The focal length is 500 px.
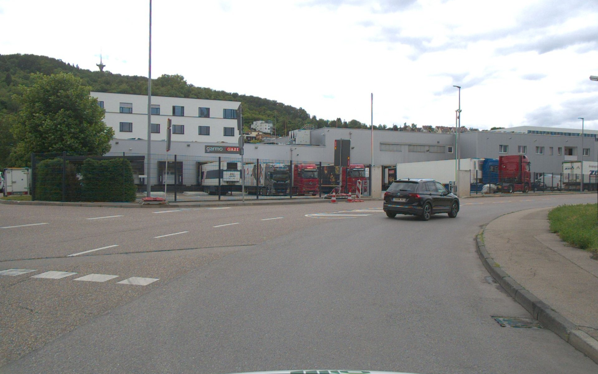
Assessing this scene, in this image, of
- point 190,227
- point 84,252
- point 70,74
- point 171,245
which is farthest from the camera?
point 70,74

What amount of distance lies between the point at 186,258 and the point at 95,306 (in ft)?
11.4

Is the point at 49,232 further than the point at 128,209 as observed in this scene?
No

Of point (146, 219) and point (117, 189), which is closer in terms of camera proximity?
point (146, 219)

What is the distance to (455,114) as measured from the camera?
43.7m

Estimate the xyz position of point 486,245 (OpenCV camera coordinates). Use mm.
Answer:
(4338, 1396, 11988)

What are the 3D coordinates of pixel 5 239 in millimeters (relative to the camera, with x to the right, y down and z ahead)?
(-6622, 1172, 11150)

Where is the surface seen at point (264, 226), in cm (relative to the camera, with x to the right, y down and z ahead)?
(-124, 126, 1565)

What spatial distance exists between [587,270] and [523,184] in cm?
4808

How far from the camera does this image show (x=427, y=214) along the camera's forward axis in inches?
803

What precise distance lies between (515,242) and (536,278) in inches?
181

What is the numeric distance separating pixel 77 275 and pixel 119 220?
880 cm

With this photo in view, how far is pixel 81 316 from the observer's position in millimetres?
5477

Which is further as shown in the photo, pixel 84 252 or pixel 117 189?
pixel 117 189

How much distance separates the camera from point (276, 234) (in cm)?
1360

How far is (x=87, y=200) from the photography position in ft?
72.0

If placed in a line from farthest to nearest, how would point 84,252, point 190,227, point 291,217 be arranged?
point 291,217 → point 190,227 → point 84,252

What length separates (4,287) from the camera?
6797 millimetres

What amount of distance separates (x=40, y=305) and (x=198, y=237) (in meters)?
6.53

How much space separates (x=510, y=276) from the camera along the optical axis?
8.24 m

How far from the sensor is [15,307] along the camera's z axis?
230 inches

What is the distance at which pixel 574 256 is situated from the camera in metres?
9.96

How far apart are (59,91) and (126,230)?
92.4ft
